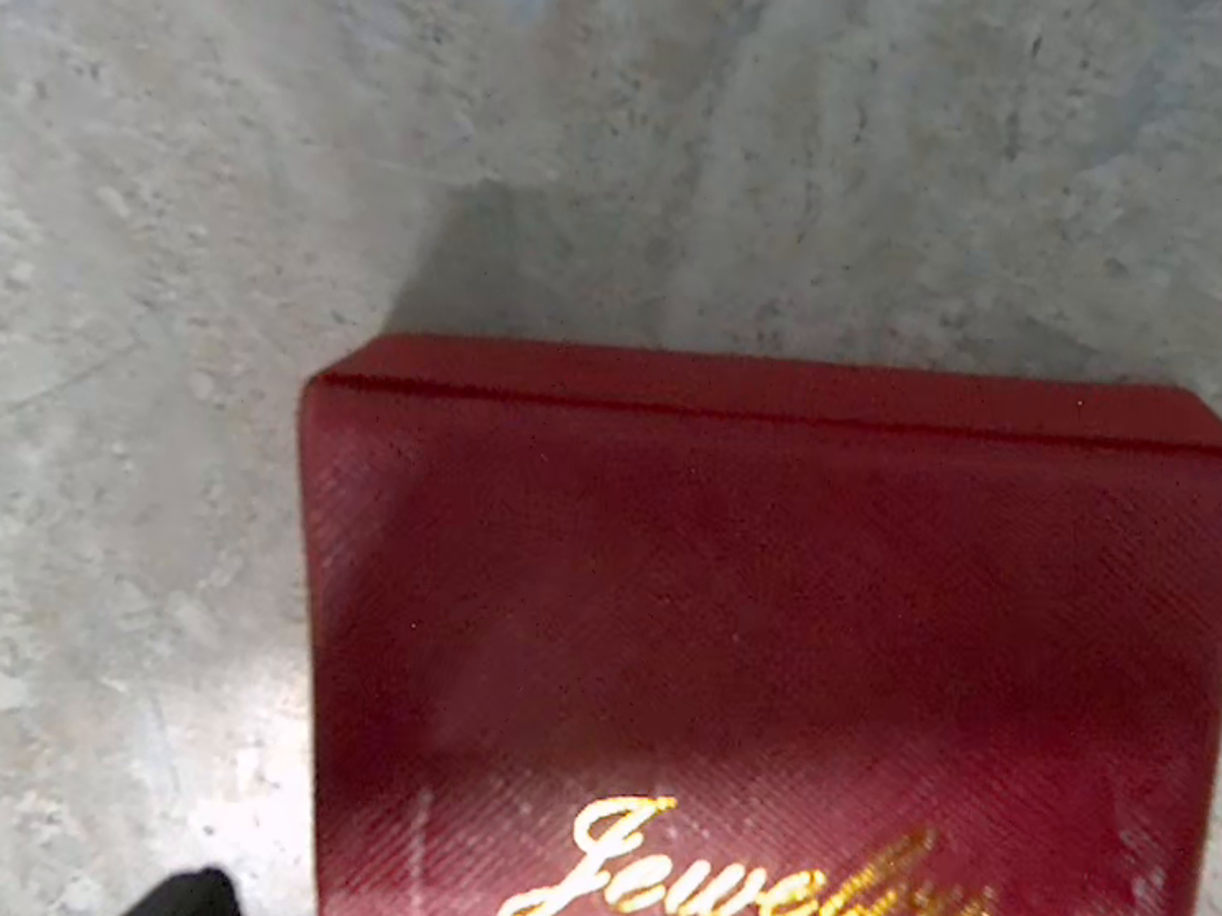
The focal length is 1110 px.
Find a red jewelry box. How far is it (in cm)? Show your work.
Position in the image: (777, 648)
Opposite edges: (318, 792), (1199, 854)
Size in the image = sqrt((1199 - 318)**2 + (854 - 792)**2) = 883 px
Physical size ~ 7.4 cm
Depth = focal length * physical size / size in the image = 1110 * 7.4 / 883 = 9.3 cm
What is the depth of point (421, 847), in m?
0.094
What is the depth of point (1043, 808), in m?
0.092
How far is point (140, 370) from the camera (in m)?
0.116
